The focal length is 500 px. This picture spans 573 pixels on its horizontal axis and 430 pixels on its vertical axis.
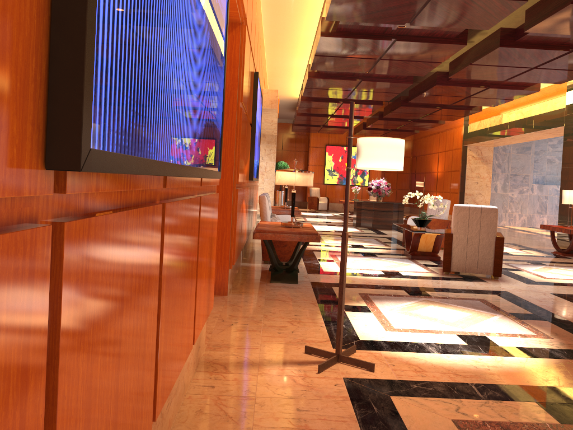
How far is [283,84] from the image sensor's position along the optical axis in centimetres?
1545

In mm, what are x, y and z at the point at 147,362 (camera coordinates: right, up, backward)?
(-430, -518, -1535)

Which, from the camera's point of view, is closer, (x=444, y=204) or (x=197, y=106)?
(x=197, y=106)

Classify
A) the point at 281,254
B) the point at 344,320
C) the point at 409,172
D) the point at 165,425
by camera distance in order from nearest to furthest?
the point at 165,425 < the point at 344,320 < the point at 281,254 < the point at 409,172

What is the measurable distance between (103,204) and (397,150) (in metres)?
2.21

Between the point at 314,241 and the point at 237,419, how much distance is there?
10.1 feet

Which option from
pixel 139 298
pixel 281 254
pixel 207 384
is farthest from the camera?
pixel 281 254

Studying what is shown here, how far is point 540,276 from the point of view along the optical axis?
6961mm

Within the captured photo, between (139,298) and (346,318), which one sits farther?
(346,318)

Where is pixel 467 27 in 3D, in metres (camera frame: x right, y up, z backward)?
(2.37, 2.20, -6.49)

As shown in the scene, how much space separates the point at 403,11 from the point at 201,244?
467cm

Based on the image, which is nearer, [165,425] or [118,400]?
[118,400]

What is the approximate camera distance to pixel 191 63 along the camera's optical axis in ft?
5.70

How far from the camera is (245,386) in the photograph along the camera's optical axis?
107 inches

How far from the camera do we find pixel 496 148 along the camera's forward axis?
17.4 meters

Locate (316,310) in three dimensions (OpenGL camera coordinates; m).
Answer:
(0.27, -1.03, -4.44)

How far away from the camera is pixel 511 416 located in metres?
2.53

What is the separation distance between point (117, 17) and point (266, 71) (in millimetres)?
12220

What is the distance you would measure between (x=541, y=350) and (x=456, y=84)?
757 centimetres

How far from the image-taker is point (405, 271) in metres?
6.79

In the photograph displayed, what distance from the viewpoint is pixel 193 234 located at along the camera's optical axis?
7.50 feet

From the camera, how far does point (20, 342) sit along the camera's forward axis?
743mm

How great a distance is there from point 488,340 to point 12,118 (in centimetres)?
387
